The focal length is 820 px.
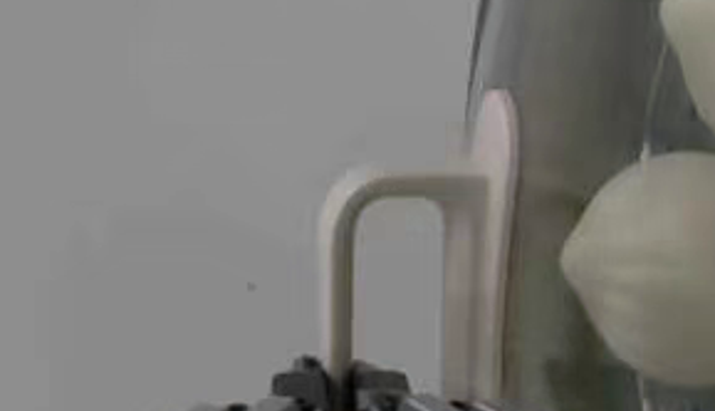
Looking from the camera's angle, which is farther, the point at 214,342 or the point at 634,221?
the point at 214,342

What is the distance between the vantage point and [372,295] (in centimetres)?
51.6

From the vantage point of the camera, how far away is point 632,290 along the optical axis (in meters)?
0.272

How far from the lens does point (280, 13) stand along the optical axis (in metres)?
0.474

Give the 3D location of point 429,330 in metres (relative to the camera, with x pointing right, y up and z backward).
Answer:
(0.044, -0.079, -0.522)

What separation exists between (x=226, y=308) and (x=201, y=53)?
0.159 m

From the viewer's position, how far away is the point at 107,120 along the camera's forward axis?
1.567ft

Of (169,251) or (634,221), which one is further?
(169,251)

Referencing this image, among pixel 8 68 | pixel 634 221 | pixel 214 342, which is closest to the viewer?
pixel 634 221

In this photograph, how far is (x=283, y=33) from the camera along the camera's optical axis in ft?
1.564

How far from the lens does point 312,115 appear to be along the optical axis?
0.489 metres

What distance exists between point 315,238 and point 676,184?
0.880 ft

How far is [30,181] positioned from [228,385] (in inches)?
7.02

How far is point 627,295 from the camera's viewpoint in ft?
0.905

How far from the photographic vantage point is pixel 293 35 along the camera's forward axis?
0.478 metres

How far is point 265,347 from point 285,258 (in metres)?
0.060

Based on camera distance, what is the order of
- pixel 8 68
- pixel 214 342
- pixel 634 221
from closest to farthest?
pixel 634 221, pixel 8 68, pixel 214 342

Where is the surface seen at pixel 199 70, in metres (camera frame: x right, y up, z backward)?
(-0.095, 0.080, -0.476)

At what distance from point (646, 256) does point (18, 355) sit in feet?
1.313

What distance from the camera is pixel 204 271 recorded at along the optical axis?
503 mm

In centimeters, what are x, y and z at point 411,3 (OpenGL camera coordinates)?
(3.1, 11.8, -47.8)

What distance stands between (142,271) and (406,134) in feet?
0.602
